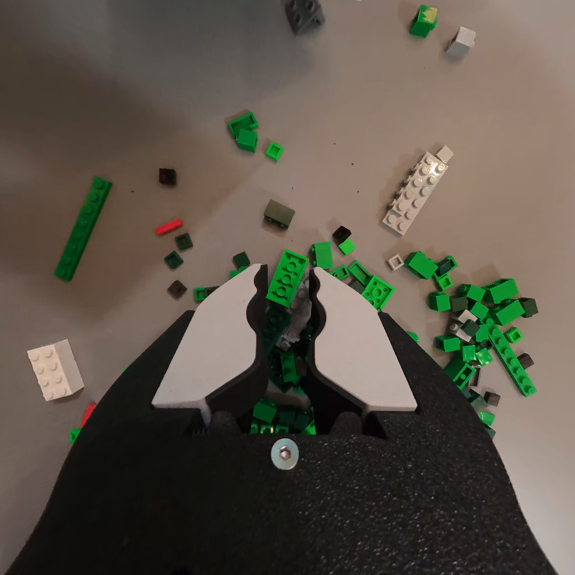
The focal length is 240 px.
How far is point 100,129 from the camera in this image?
0.457ft

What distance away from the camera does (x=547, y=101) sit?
0.475ft

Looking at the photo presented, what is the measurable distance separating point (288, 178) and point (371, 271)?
0.252 feet

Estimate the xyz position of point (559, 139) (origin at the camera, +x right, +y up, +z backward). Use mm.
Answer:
(166, 90, -147)

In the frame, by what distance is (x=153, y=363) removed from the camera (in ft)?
0.239

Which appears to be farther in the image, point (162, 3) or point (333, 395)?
point (162, 3)

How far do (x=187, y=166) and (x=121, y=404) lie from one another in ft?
0.430

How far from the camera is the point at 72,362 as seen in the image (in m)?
0.149

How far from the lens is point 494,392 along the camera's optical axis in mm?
163

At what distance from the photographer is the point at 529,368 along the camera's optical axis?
0.162m

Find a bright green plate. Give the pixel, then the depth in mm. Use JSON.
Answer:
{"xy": [287, 276], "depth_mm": 148}

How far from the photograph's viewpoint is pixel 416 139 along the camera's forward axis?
0.145 meters

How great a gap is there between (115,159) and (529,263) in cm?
26.3

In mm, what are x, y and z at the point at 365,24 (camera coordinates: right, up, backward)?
(45, 150, -138)

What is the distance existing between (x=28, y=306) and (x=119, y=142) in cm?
11.4

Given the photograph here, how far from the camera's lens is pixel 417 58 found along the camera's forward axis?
0.462 feet
